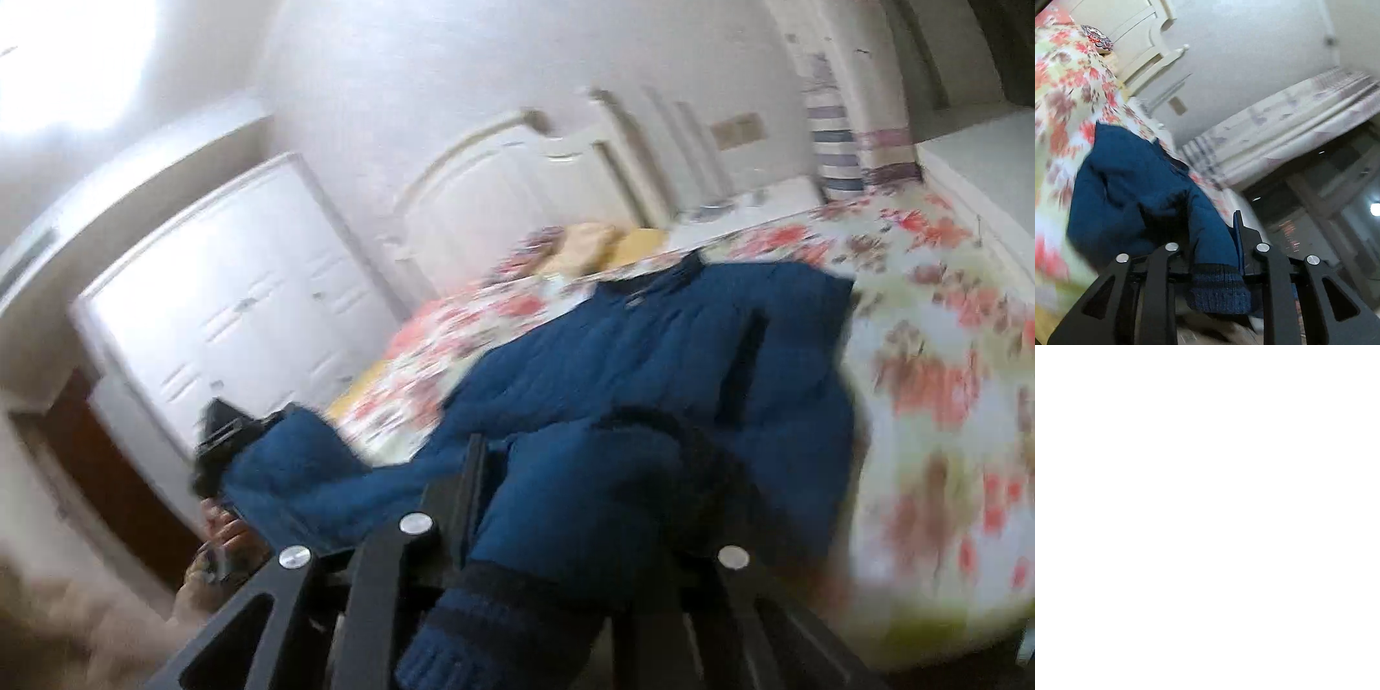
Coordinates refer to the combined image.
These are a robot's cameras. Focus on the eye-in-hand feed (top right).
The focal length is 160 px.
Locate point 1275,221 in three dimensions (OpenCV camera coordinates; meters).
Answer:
(0.577, 0.425, 1.276)

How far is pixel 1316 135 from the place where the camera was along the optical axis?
2.679 ft

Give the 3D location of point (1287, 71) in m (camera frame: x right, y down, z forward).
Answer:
(0.726, -0.948, 1.180)

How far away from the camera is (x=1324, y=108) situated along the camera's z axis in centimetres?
89.5

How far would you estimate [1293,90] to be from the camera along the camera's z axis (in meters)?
1.153

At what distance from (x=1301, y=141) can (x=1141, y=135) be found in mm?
840

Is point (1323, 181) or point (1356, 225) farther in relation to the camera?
point (1323, 181)

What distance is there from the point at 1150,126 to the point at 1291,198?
1250 mm

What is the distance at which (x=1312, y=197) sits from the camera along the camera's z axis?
1.094 meters

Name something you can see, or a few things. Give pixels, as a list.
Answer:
- jacket [1128, 186]
- dark window [1354, 199]
- floral cover [1054, 88]

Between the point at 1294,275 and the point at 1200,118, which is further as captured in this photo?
the point at 1200,118

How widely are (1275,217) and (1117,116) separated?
133.6 centimetres

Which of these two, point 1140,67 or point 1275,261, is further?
point 1140,67

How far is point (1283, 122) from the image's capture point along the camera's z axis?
0.996 metres

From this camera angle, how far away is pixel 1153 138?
1.936 feet

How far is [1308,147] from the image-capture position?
0.853m

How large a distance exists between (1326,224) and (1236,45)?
1.547m

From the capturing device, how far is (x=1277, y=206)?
1304 mm
